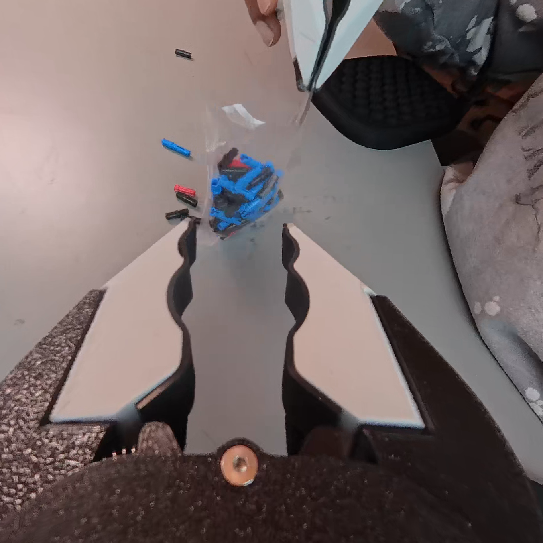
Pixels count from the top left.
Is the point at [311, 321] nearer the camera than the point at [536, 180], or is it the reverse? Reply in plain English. Closer: the point at [311, 321]
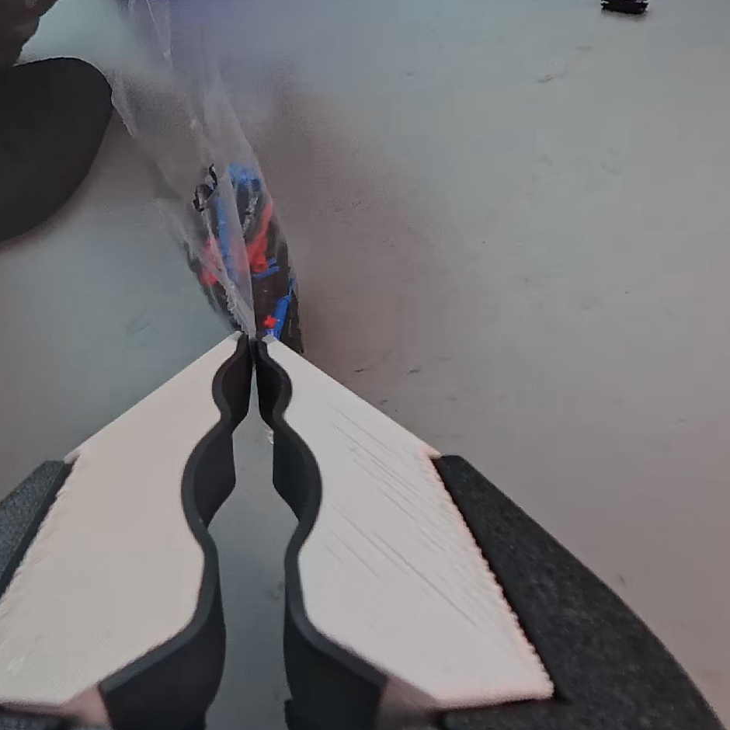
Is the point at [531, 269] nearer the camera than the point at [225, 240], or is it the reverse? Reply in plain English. Closer: the point at [225, 240]
